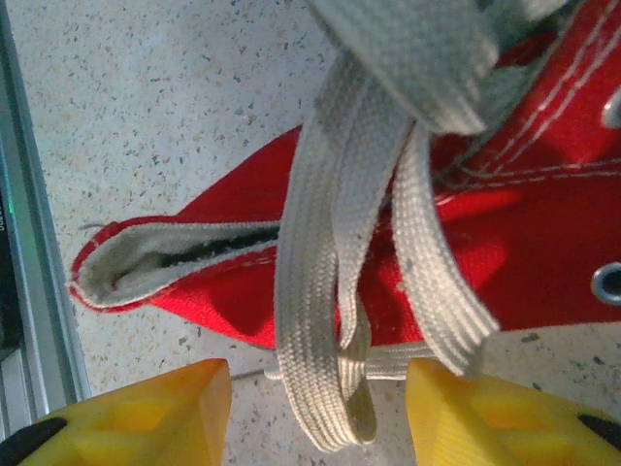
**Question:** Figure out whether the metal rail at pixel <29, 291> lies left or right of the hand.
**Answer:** Left

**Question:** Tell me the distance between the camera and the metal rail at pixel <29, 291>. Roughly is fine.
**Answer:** About 22 cm

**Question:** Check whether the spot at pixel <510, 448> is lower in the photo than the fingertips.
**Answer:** Yes

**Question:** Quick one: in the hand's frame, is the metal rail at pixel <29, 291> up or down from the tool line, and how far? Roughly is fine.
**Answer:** 6 cm down

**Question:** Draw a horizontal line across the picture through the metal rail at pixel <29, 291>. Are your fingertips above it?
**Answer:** No

